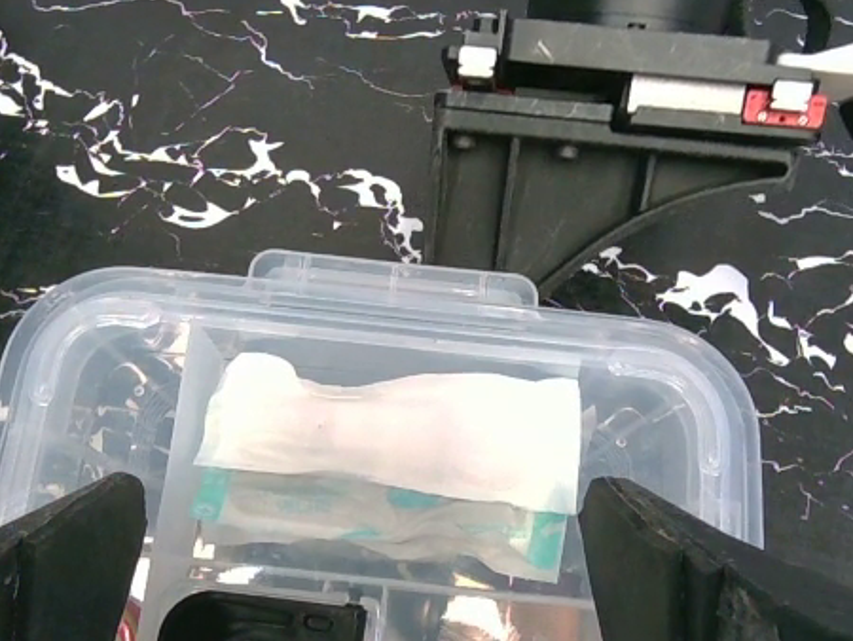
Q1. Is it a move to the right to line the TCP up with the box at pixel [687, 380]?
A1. Yes.

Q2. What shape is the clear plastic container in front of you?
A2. Rectangular with rounded corners

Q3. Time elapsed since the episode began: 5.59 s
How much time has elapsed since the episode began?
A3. 5.59 s

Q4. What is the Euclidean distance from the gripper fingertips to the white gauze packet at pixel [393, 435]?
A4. Around 0.022m.

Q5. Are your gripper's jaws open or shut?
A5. The gripper's jaws are open.

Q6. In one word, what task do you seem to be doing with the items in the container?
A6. Sorting

